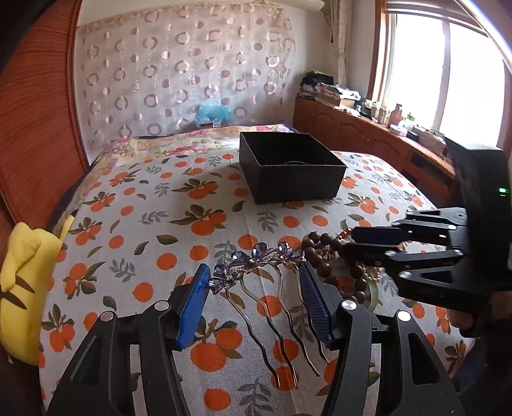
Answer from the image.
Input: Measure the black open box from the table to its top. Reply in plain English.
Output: It stands 57 mm high.
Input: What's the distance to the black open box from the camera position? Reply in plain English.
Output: Around 221 mm.
